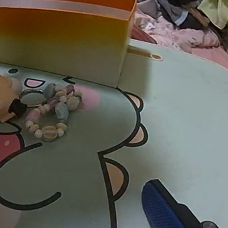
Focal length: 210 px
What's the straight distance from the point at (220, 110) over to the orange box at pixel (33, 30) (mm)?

approximately 205 mm

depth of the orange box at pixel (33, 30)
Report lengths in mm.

approximately 167 mm

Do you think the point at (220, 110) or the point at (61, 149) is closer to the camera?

the point at (61, 149)

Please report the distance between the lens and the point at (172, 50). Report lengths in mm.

approximately 310 mm

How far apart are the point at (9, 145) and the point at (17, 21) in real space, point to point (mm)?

approximately 113 mm

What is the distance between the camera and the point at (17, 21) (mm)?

approximately 163 mm

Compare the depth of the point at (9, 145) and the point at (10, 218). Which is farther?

the point at (9, 145)

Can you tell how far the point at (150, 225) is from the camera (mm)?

approximately 107 mm

